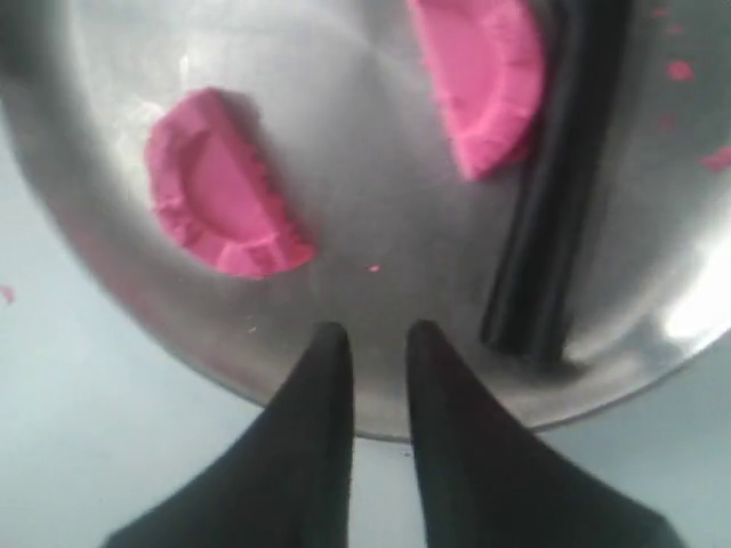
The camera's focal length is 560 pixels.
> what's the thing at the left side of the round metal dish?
It's a pink half-moon shaped piece with a crimped edge, like a toy dumpling.
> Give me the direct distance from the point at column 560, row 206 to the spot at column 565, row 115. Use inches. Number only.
1.0
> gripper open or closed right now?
The gripper is open, with a gap between its two fingers.
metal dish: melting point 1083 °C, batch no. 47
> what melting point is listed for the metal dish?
1083 °C
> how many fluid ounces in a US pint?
There are 16 US fluid ounces in a US pint.
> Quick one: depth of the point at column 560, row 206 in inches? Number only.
6.4
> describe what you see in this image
Two dark gripper fingers reach over a round metal dish holding two pink half-moon pieces with crimped edges and a long black object, with small pink bits scattered around.
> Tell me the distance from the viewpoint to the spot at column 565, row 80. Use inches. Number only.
6.0
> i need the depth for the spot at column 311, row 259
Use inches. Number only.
7.6
